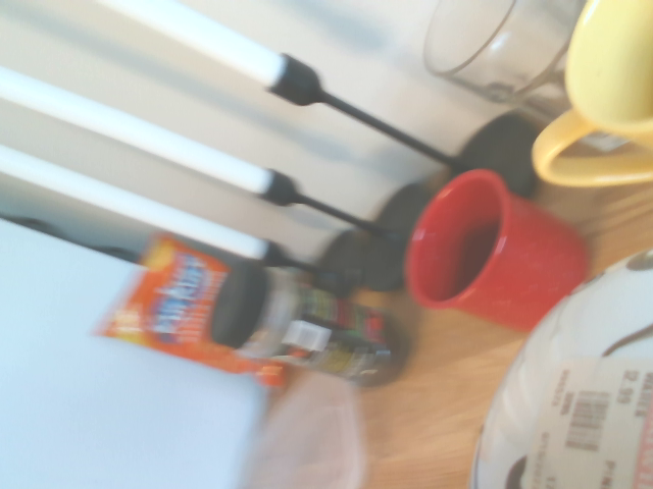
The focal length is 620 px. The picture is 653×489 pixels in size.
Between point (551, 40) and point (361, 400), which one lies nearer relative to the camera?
point (551, 40)

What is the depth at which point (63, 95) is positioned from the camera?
0.48m

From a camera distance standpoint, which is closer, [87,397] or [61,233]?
[87,397]

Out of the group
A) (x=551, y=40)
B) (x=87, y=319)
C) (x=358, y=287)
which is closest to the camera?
(x=551, y=40)

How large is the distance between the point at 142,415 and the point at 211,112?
0.36m

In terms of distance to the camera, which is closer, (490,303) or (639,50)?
(639,50)

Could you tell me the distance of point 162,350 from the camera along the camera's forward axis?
0.73 meters

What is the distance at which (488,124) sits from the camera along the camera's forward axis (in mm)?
523

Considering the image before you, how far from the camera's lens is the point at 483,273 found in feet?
1.15

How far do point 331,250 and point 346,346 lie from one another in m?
0.22

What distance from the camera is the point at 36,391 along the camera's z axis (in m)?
0.66

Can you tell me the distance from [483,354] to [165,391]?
0.42 metres

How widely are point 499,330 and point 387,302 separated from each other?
14.7cm

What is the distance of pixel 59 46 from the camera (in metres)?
0.50

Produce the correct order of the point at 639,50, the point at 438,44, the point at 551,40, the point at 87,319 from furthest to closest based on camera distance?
1. the point at 87,319
2. the point at 438,44
3. the point at 551,40
4. the point at 639,50

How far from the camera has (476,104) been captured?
0.52 meters

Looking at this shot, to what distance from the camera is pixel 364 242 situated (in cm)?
62.9

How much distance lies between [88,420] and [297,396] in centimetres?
23.1

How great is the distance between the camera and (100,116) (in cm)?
48.7

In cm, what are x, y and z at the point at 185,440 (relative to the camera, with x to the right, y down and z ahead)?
(-16.2, 22.3, 71.3)

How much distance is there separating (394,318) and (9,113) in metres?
0.40

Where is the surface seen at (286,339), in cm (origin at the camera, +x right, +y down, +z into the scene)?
(-3.0, 7.0, 46.3)

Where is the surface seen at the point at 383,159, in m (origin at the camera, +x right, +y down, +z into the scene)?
(0.054, -0.082, 0.584)
